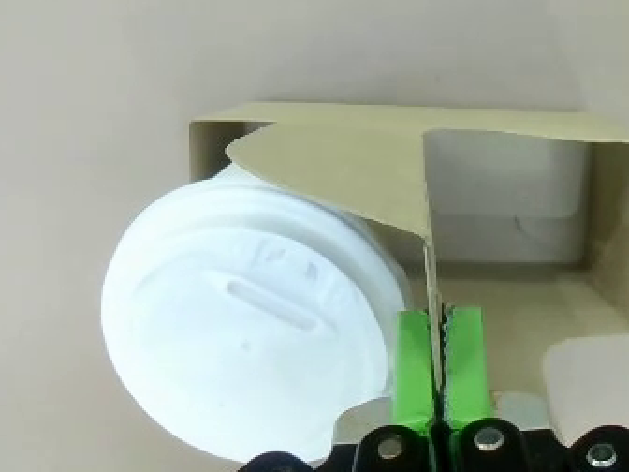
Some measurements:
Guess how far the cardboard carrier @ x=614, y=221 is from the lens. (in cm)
Somewhere near 31.6 centimetres.

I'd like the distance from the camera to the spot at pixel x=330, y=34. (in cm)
The camera is 33.4 centimetres from the spot at pixel x=330, y=34.

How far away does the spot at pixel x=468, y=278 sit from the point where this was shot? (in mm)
The depth is 346 millimetres.

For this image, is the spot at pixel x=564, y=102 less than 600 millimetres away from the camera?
yes

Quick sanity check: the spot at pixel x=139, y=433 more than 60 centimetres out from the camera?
no

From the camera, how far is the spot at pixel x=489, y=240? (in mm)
Estimated at 346 millimetres.

